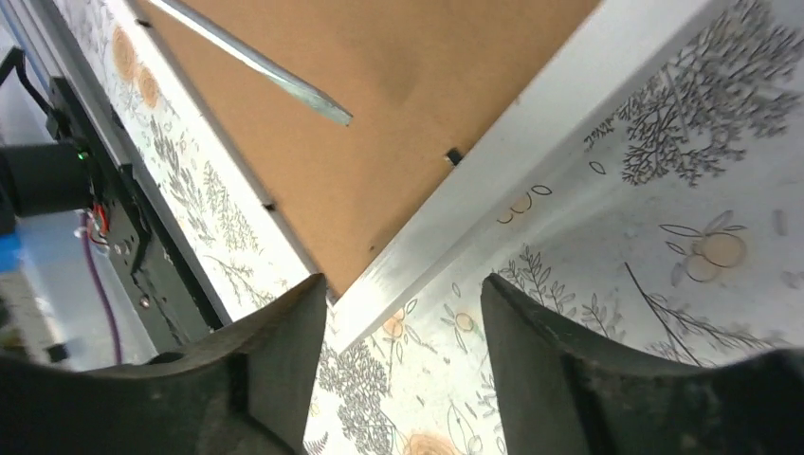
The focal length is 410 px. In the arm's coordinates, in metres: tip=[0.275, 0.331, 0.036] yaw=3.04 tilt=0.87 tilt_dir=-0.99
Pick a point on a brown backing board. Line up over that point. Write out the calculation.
Brown backing board: pixel (426, 63)
Going straight down, the gripper lands at: (410, 279)
Offset right in the image ≈ 0.005 m
Offset up in the image ≈ 0.075 m
Image right, in the arm's axes = (cos(yaw), sin(yaw)) = (cos(3.04), sin(3.04)) = (-0.995, 0.101)
Image up, in the arm's axes = (-sin(yaw), cos(yaw)) = (-0.101, -0.995)
Move = offset right × image right + offset up × image up = 0.005 × (-0.995, 0.101) + 0.075 × (-0.101, -0.995) = (-0.013, -0.074) m
New position = tip + move = (0.275, 0.331) + (-0.013, -0.074) = (0.262, 0.257) m
Length of the move = √((-0.013)² + (-0.074)²) = 0.075 m
Already lined up (within 0.02 m)? 0.075 ≥ 0.02, so no
